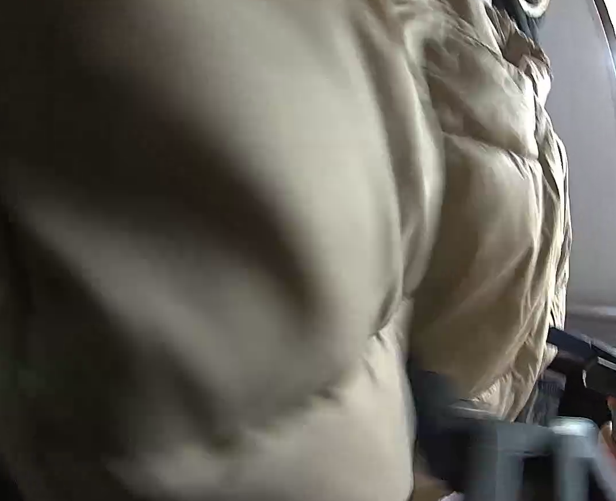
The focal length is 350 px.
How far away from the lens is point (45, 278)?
1.67 inches

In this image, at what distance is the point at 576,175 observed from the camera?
1.026 m

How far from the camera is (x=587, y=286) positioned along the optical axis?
1.065 meters

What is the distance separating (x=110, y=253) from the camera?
4.4cm

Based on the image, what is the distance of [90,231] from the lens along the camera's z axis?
43 mm

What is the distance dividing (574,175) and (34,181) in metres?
1.470

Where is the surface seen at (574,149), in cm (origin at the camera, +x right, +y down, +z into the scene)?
(100.8, -37.0, 100.9)

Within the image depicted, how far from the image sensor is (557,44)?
0.935 metres

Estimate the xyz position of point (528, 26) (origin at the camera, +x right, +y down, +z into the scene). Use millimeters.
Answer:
(423, -413, 467)

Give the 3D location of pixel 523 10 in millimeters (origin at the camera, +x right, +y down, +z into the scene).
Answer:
(385, -413, 425)

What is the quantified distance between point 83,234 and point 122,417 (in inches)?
1.16

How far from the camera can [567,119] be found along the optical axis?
0.998 metres

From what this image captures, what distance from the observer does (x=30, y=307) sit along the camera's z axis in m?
0.043

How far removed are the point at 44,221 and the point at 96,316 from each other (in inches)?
0.64

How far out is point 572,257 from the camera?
1.093 m
